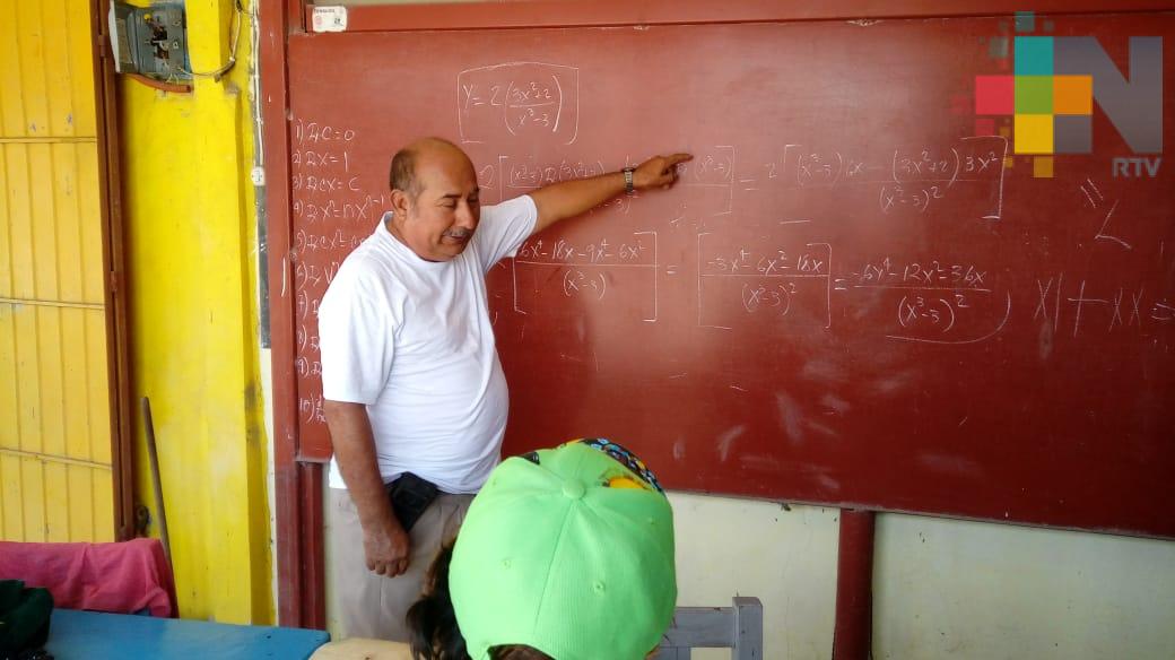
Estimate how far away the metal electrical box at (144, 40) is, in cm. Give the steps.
Endpoints: (111, 40), (186, 40)
Actual size ≈ 25.7 cm
Size in the image = 186 − 111 = 75 px
Focal length ≈ 900 px
Depth = focal length × actual size ÷ size in the image = 900 × 25.7 ÷ 75 = 308.4 cm
